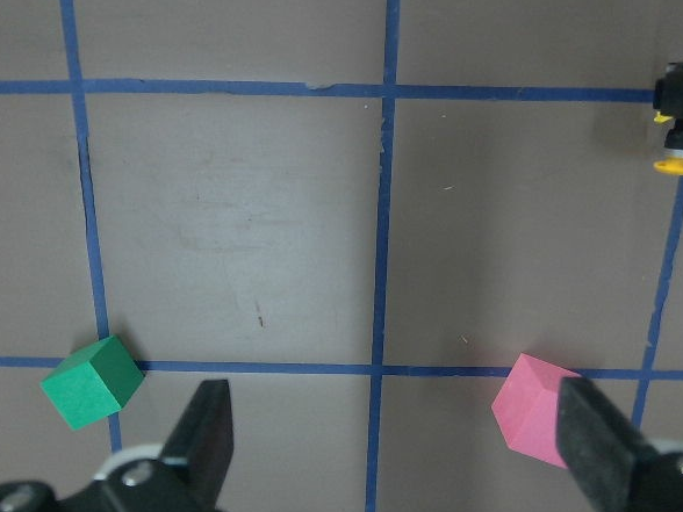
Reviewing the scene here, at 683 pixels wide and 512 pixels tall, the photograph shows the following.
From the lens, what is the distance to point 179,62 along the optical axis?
1.349 feet

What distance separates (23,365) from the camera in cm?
48.7

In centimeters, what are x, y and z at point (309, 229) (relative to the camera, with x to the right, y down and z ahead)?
(-2.6, -2.2, 44.5)

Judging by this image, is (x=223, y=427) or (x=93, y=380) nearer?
(x=223, y=427)

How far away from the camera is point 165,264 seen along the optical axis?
1.499ft

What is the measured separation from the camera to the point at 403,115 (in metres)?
0.418

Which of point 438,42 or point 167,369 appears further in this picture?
point 167,369

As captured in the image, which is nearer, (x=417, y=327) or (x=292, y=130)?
(x=292, y=130)

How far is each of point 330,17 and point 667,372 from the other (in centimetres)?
41.3

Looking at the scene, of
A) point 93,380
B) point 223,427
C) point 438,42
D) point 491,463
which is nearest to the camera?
point 223,427

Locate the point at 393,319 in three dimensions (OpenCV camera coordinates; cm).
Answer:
(4.4, 5.5, 46.6)

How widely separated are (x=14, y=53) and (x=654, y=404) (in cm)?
60.5

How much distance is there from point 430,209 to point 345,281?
9.2 cm

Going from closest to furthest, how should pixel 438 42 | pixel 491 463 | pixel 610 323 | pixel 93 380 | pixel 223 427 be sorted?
pixel 223 427, pixel 438 42, pixel 93 380, pixel 610 323, pixel 491 463

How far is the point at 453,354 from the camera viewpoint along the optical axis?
1.554 feet

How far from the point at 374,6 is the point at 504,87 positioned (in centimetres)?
11.5

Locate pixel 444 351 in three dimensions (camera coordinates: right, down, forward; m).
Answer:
(0.090, 0.083, 0.473)

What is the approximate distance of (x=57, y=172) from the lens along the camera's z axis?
43.7 cm

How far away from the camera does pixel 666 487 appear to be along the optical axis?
0.302 ft

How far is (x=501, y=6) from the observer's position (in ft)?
1.293

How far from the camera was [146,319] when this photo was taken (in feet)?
1.548

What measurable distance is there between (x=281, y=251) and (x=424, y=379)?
17.0 cm

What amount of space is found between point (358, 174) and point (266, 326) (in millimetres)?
153
